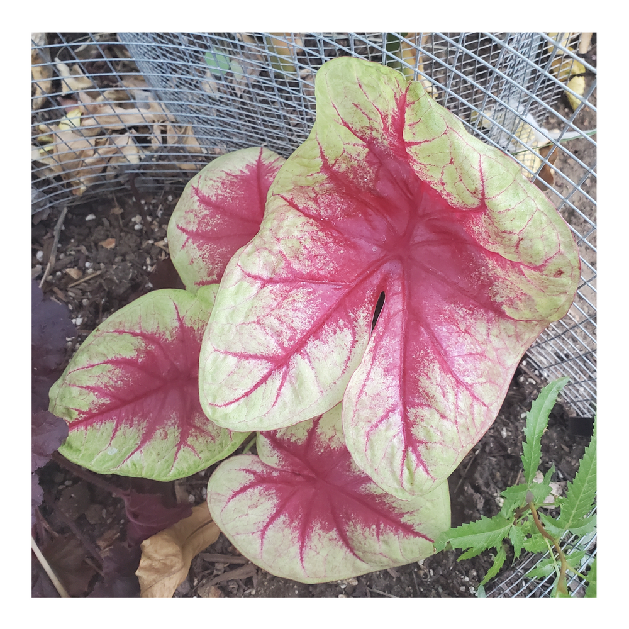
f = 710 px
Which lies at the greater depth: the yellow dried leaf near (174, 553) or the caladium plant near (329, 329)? the yellow dried leaf
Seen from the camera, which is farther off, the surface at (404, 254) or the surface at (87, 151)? the surface at (87, 151)
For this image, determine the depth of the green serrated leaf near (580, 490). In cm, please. 41.0 centimetres
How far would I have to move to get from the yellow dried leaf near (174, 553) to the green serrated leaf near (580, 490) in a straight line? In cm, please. 27.7 centimetres
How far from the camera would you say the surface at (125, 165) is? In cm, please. 61.2 centimetres
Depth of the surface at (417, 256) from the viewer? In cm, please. 40.2 centimetres
